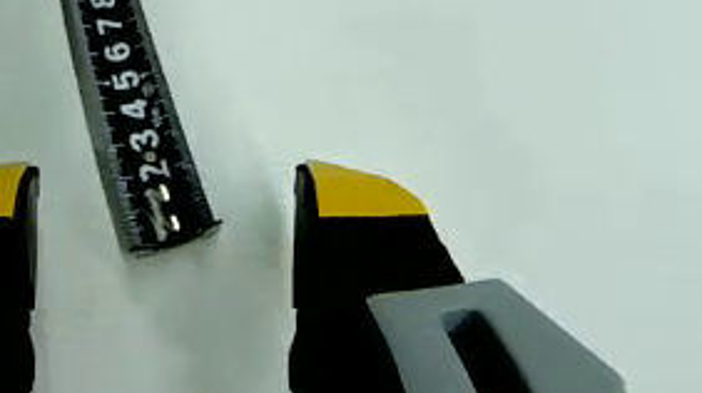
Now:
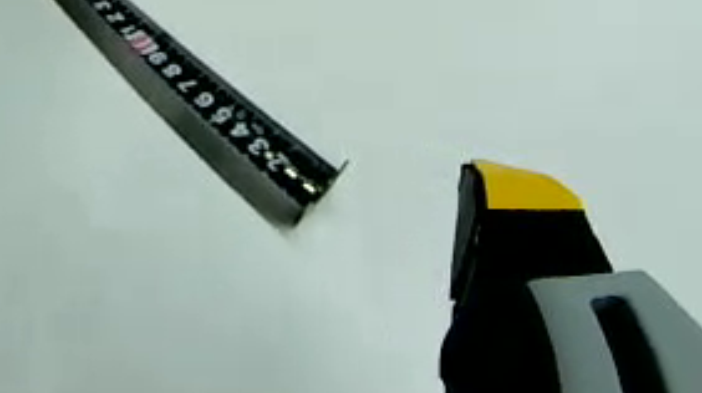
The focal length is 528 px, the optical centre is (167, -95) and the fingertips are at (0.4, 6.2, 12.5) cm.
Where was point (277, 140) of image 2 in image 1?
[169, 144]
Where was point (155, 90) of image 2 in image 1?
[73, 18]
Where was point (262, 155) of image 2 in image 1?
[142, 154]
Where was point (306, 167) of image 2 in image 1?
[184, 196]
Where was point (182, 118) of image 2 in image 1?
[82, 64]
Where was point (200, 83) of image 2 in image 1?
[125, 28]
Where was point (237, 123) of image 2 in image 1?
[138, 98]
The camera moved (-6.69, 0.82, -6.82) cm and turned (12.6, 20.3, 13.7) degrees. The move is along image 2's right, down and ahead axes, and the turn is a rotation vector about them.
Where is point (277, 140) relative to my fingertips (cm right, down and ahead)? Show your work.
Same point in image 1: (169, 144)
Lens distortion: noticeable, but triangulation still works here
With the camera's turn undone = (169, 144) rotated by (-12.6, -20.3, -13.7) degrees = (47, 334)
Disparity in x = 47 − 277 = -230 px
Pixels from centre = 47 − 167 = -120 px
Depth = (focal length × move right − pixels from centre × move ahead) / disparity = (528 × (-6.69) − (-120) × (-6.82)) / (-230) = (-3532.32 − 818.4) / (-230) = -4350.72 / (-230) = 18.9 cm
Right of the camera ≈ 4.3 cm
Down from the camera ≈ 9.2 cm
From the fingertips = (right, down, depth) − fingertips = (4.3, 9.2, 18.9) − (0.4, 6.2, 12.5) = (3.9, 3.0, 6.4) cm
If I closed now, would that point be between the fingertips? no
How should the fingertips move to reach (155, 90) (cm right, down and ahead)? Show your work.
Same point in image 1: (73, 18)
Lens distortion: small
With the camera's turn undone = (73, 18) rotated by (-12.6, -20.3, -13.7) degrees = (-106, 223)
Disparity in x = -106 − 155 = -261 px
Pixels from centre = -106 − 167 = -273 px
Depth = (focal length × move right − pixels from centre × move ahead) / disparity = (528 × (-6.69) − (-273) × (-6.82)) / (-261) = (-3532.32 − 1861.86) / (-261) = -5394.18 / (-261) = 20.7 cm
Right of the camera ≈ -0.5 cm
Down from the camera ≈ 7.6 cm
From the fingertips = (right, down, depth) − fingertips = (-0.5, 7.6, 20.7) − (0.4, 6.2, 12.5) = (-0.9, 1.4, 8.2) cm
If I closed now, would that point be between the fingertips? no
